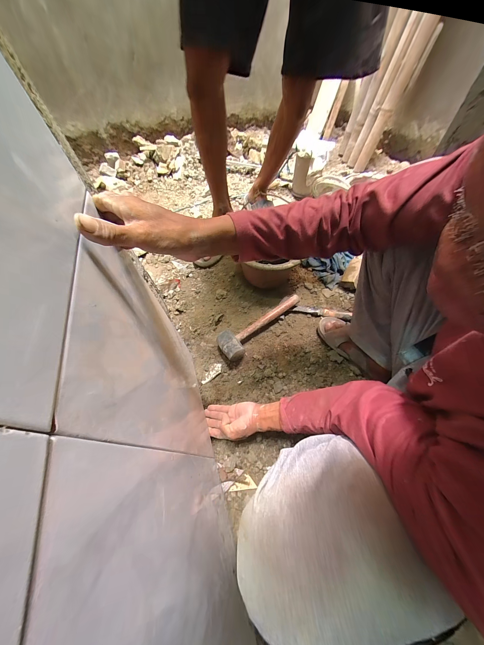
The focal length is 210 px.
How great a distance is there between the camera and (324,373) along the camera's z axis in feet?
2.011

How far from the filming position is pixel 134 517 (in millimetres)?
164

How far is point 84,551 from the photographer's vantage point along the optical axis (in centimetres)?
11.2

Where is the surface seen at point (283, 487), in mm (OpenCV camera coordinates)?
(39, 156, 202)

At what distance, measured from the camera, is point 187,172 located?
128.3cm

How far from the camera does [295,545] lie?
163mm

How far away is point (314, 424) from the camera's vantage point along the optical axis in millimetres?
399

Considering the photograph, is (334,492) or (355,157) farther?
(355,157)

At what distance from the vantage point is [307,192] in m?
1.148

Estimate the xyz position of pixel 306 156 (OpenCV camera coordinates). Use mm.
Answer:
(291, -754, 974)

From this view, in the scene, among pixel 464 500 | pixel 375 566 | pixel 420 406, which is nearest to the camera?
pixel 464 500

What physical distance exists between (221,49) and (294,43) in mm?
243

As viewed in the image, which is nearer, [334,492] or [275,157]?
[334,492]

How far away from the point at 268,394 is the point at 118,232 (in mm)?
526

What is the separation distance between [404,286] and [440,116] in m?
1.296

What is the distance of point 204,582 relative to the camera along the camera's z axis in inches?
9.58

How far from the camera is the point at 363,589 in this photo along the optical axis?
0.152 meters

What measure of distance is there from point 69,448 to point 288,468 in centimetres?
20.1

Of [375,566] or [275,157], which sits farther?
[275,157]

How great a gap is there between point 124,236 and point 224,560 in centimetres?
50.8

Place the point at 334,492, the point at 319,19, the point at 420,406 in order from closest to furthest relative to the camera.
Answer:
the point at 334,492, the point at 420,406, the point at 319,19

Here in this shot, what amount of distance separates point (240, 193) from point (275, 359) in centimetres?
102.6

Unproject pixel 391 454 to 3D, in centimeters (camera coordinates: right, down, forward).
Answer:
(15.9, 14.0, 22.8)
